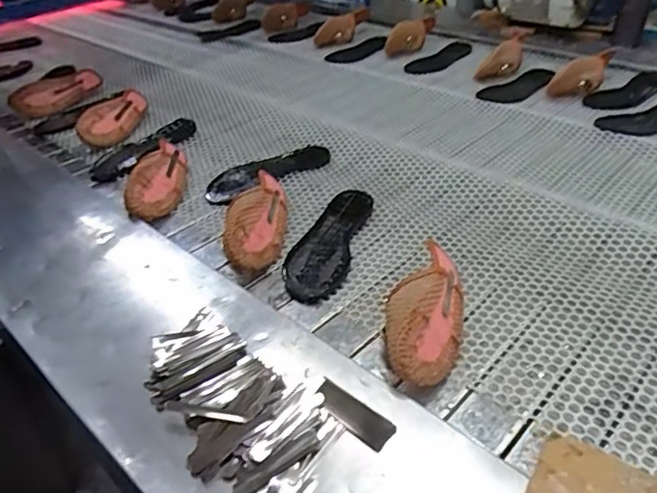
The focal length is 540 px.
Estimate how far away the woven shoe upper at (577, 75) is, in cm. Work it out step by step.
Edges: (547, 94), (616, 48)
Actual span: about 18.3 cm
Span in the image = sqrt((616 - 547)^2 + (94 - 48)^2) = 83 px
Distance = focal length * actual span / span in the image = 540 * 18.3 / 83 = 119.1 cm
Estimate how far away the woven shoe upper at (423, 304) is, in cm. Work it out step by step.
Edges: (428, 238), (421, 387)
Actual span: about 17.8 cm
Span in the image = sqrt((428 - 421)^2 + (387 - 238)^2) = 149 px
Distance = focal length * actual span / span in the image = 540 * 17.8 / 149 = 64.5 cm
